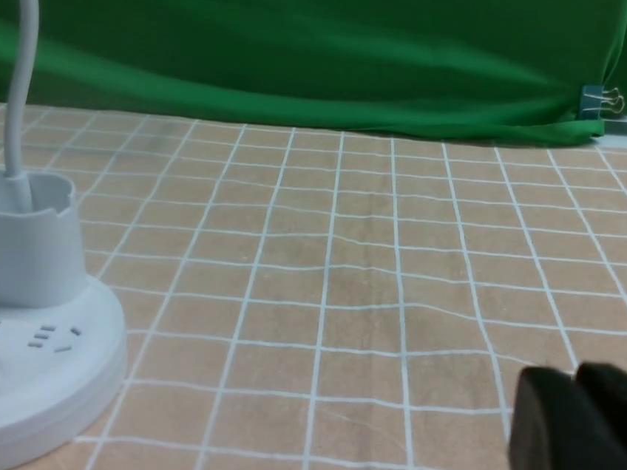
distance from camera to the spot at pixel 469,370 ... 0.378 metres
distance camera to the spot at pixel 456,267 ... 0.471 metres
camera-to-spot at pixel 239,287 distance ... 0.436 metres
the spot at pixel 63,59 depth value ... 0.678 metres
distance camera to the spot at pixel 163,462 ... 0.314 metres
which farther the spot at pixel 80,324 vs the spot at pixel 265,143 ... the spot at pixel 265,143
